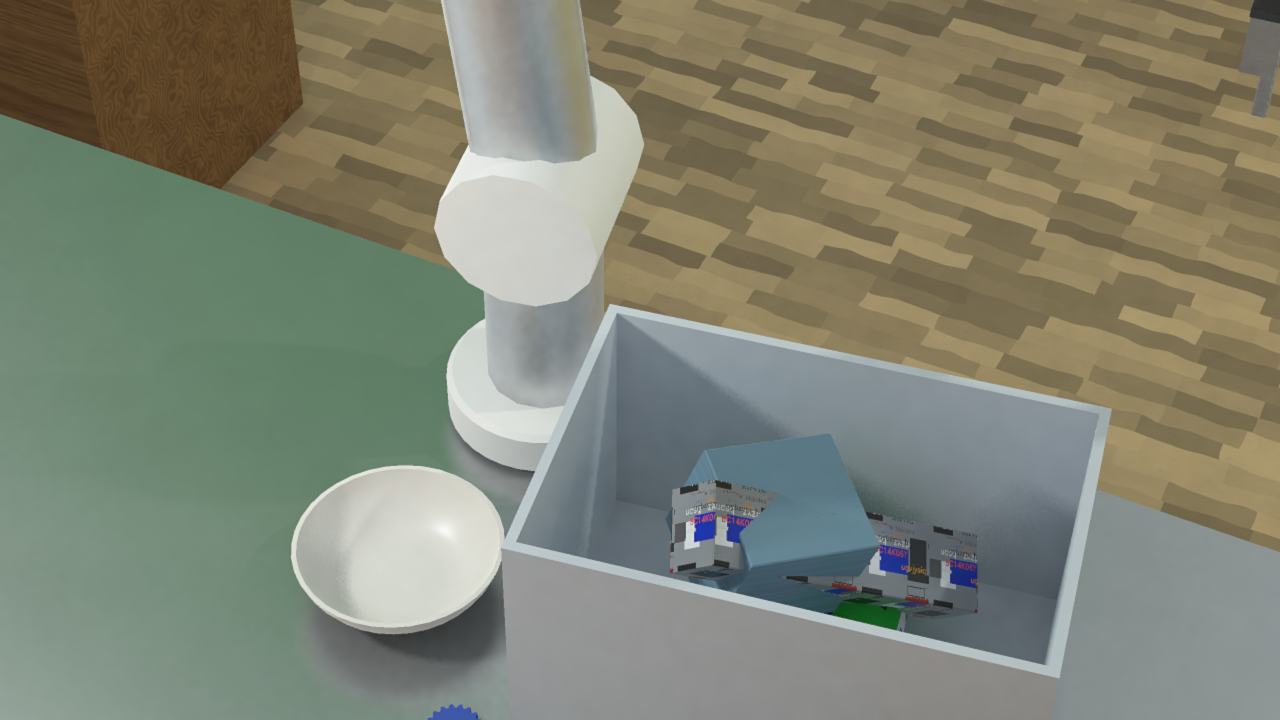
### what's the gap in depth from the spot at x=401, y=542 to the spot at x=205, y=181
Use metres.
Approximately 1.48 metres

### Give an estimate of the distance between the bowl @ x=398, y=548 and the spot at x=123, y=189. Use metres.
Approximately 0.43 metres

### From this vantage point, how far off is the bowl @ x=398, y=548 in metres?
Approximately 1.39 metres

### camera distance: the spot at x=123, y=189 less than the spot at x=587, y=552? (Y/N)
N

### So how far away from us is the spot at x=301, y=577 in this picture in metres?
Approximately 1.33 metres

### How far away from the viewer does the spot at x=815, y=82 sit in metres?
Approximately 3.10 metres

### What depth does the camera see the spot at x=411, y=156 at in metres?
Approximately 2.97 metres

